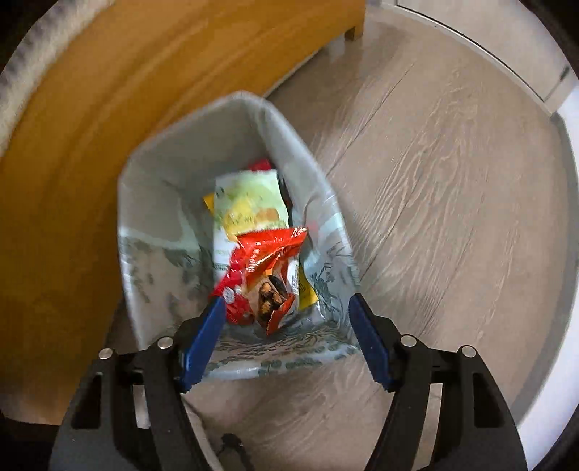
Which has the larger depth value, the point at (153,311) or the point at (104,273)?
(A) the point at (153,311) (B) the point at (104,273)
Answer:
(B) the point at (104,273)
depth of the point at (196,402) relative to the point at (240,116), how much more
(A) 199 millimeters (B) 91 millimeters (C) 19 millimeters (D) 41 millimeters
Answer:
(B) 91 millimeters
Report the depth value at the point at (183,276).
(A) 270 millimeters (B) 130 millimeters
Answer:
(A) 270 millimeters
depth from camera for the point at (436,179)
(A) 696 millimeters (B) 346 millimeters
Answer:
(B) 346 millimeters
